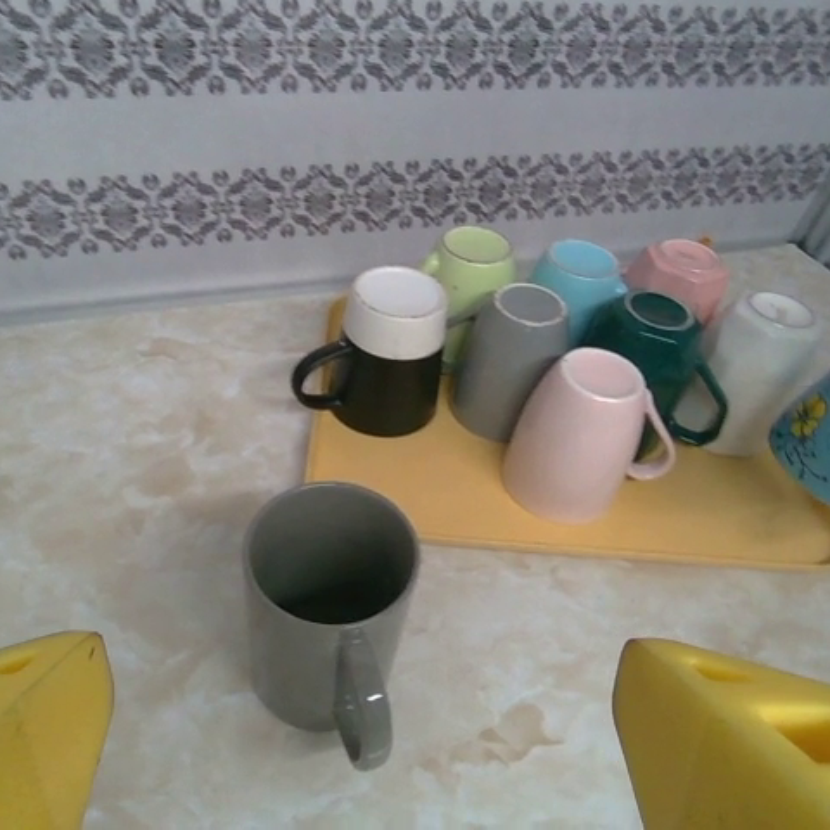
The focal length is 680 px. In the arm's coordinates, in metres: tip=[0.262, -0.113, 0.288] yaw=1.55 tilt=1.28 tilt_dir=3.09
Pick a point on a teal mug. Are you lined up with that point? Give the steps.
Teal mug: at (656, 346)
Spot straight below the gripper: below the picture
Gap right in the picture ≈ 0.212 m
Gap up in the picture ≈ 0.323 m
Picture right, in the arm's axes = (cos(yaw), sin(yaw)) = (cos(1.55), sin(1.55)) = (0.021, 1.000)
Picture up, in the arm's axes = (-sin(yaw), cos(yaw)) = (-1.000, 0.021)
Move = gap right × picture right + gap up × picture up = 0.212 × (0.021, 1.000) + 0.323 × (-1.000, 0.021) = (-0.319, 0.219) m
Goal = tip + move = (0.262, -0.113) + (-0.319, 0.219) = (-0.057, 0.106) m
Distance to move = √((-0.319)² + 0.219²) = 0.387 m
Lined up (within 0.02 m)? 0.387 ≥ 0.02, so no
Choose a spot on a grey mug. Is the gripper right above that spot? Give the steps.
Grey mug: at (327, 597)
Spot straight below the gripper: below the picture
Gap right in the picture ≈ 0.005 m
Gap up in the picture ≈ 0.168 m
Picture right, in the arm's axes = (cos(yaw), sin(yaw)) = (cos(1.55), sin(1.55)) = (0.021, 1.000)
Picture up, in the arm's axes = (-sin(yaw), cos(yaw)) = (-1.000, 0.021)
Move = gap right × picture right + gap up × picture up = 0.005 × (0.021, 1.000) + 0.168 × (-1.000, 0.021) = (-0.168, 0.009) m
Goal = tip + move = (0.262, -0.113) + (-0.168, 0.009) = (0.094, -0.104) m
Distance to move = √((-0.168)² + 0.009²) = 0.168 m
Lined up (within 0.02 m)? 0.168 ≥ 0.02, so no
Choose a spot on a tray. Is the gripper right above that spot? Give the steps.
Tray: at (595, 528)
Spot straight below the gripper: below the picture
Gap right in the picture ≈ 0.189 m
Gap up in the picture ≈ 0.251 m
Picture right, in the arm's axes = (cos(yaw), sin(yaw)) = (cos(1.55), sin(1.55)) = (0.021, 1.000)
Picture up, in the arm's axes = (-sin(yaw), cos(yaw)) = (-1.000, 0.021)
Move = gap right × picture right + gap up × picture up = 0.189 × (0.021, 1.000) + 0.251 × (-1.000, 0.021) = (-0.247, 0.194) m
Goal = tip + move = (0.262, -0.113) + (-0.247, 0.194) = (0.015, 0.081) m
Distance to move = √((-0.247)² + 0.194²) = 0.314 m
Lined up (within 0.02 m)? 0.314 ≥ 0.02, so no
